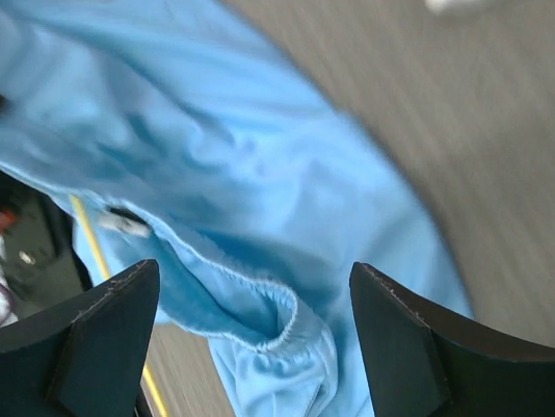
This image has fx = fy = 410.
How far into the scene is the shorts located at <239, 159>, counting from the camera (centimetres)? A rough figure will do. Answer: approx. 30 centimetres
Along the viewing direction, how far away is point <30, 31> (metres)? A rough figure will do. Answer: approx. 0.26 metres
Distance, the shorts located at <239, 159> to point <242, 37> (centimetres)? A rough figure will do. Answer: approx. 9 centimetres
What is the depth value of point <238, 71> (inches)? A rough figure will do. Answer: approx. 12 inches
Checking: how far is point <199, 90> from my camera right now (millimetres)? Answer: approx. 308 millimetres
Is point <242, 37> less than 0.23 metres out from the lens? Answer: no
